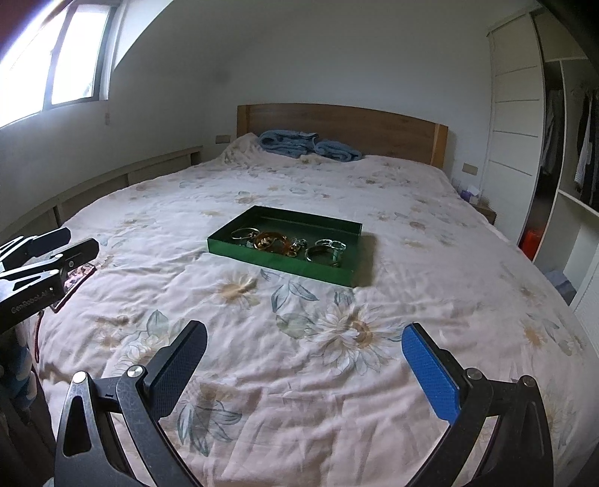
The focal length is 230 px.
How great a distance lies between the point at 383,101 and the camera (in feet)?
5.073

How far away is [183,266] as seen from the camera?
411mm

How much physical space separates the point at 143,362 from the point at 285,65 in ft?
7.408

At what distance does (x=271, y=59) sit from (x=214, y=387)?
234.4 cm

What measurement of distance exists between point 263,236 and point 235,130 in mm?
1916

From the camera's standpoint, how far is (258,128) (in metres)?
1.825

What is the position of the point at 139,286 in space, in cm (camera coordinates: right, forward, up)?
(-30.6, 34.7, -5.8)

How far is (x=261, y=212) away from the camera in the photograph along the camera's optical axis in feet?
2.060

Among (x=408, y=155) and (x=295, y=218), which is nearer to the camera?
(x=295, y=218)

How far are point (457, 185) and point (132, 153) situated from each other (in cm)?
274.4

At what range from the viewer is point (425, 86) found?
4.528 feet

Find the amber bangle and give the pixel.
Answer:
[270, 240]

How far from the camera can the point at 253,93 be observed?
1713 millimetres

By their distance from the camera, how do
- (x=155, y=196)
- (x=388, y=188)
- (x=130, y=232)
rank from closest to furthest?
(x=130, y=232), (x=155, y=196), (x=388, y=188)

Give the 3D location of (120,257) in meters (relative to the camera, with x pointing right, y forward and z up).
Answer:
(-0.431, 0.414, -0.006)

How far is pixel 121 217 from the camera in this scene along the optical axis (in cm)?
60.0

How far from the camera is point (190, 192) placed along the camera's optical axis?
0.843 metres

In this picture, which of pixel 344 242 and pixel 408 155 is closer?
pixel 344 242
